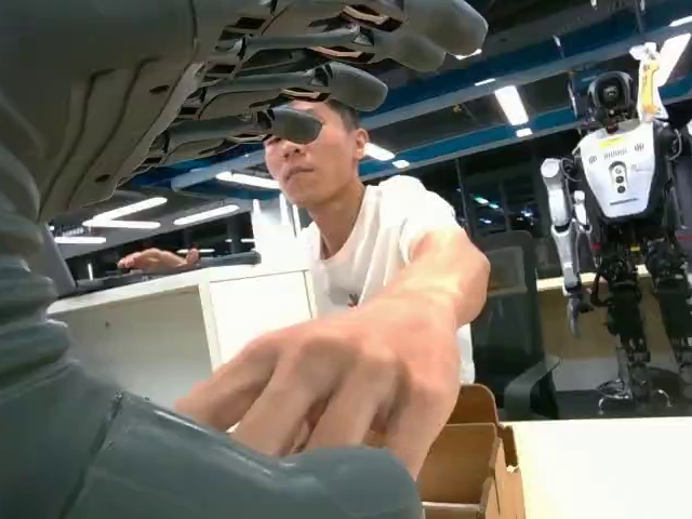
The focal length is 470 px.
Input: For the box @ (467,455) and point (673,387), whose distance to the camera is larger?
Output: Point (673,387) is further.
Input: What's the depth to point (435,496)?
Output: 0.273 m.
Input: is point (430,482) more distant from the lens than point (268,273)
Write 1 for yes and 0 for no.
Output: 0
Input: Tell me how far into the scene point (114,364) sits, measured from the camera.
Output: Maybe 0.841 m.
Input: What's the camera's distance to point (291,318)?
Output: I'd say 0.635 m.
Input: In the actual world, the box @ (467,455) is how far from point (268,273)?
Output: I get 0.397 m.
